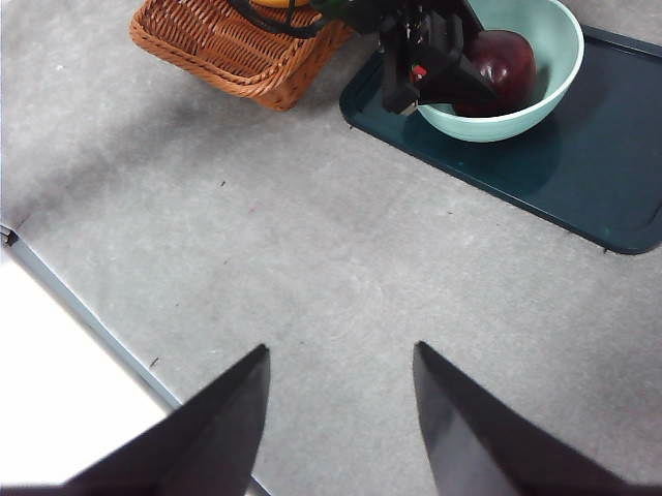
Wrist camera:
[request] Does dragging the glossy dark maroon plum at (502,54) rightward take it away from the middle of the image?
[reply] Yes.
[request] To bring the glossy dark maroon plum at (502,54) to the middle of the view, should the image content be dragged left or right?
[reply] Left.
